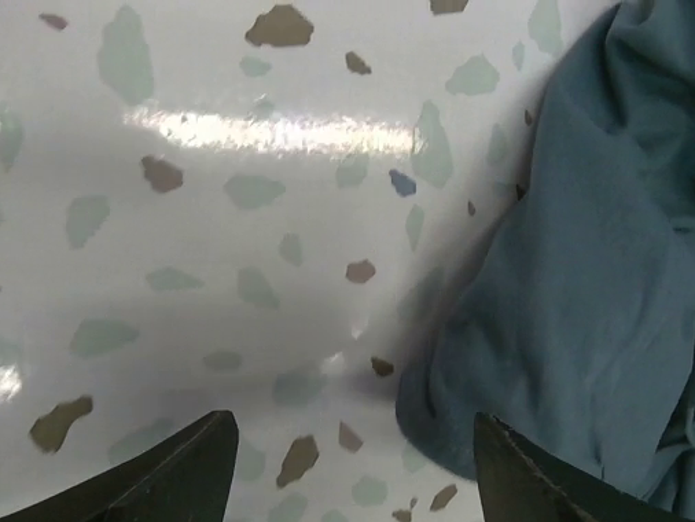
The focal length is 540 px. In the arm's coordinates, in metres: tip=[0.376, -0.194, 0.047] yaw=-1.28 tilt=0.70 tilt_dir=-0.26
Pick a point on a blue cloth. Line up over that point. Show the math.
Blue cloth: at (631, 326)
Going straight down, the gripper lands at: (313, 382)
Offset right in the image ~ 0.089 m
Offset up in the image ~ 0.021 m
Image right, in the arm's axes = (cos(yaw), sin(yaw)) = (cos(-1.28), sin(-1.28)) = (0.287, -0.958)
Image up, in the arm's axes = (-sin(yaw), cos(yaw)) = (0.958, 0.287)
Move = offset right * image right + offset up * image up = 0.089 * (0.287, -0.958) + 0.021 * (0.958, 0.287) = (0.046, -0.079) m
Goal = tip + move = (0.376, -0.194) + (0.046, -0.079) = (0.422, -0.273) m
Length of the move = sqrt(0.046**2 + (-0.079)**2) = 0.091 m
Lined up before moving (within 0.02 m)? 0.091 >= 0.02, so no
